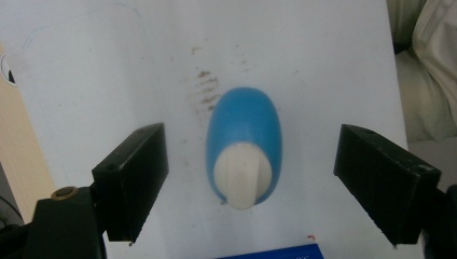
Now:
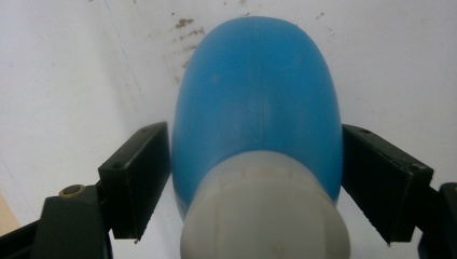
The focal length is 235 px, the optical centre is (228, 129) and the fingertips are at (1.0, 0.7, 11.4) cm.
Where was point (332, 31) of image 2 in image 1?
[304, 82]
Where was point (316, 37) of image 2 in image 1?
[292, 86]
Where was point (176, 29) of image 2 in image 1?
[198, 78]
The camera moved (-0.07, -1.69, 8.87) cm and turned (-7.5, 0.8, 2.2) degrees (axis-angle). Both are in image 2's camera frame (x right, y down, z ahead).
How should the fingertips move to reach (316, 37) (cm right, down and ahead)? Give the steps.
In image 1: (292, 86)
Lens distortion: small
Without the rotation = (292, 86) rotated by (7.5, -0.8, -2.2) degrees = (288, 51)
Disparity in x = 288 - 316 = -28 px
Pixels from centre = 288 - 228 = 60 px
Depth = (focal length × move right - pixels from centre × move ahead) / disparity = (235 × (-0.07) - 60 × 8.87) / (-28) = (-16.45 - 532.2) / (-28) = -548.65 / (-28) = 19.6 cm
Right of the camera = (x - centre x) × depth / focal length = (316 - 228) × 19.6 / 235 = 7.3 cm
Down from the camera = (y - centre y) × depth / focal length = (37 - 129) × 19.6 / 235 = -7.7 cm
From the fingertips = (right, down, depth) - fingertips = (7.3, -7.7, 19.6) - (1.0, 0.7, 11.4) = (6.3, -8.4, 8.2) cm
Would the fingertips close on that exact spot? no
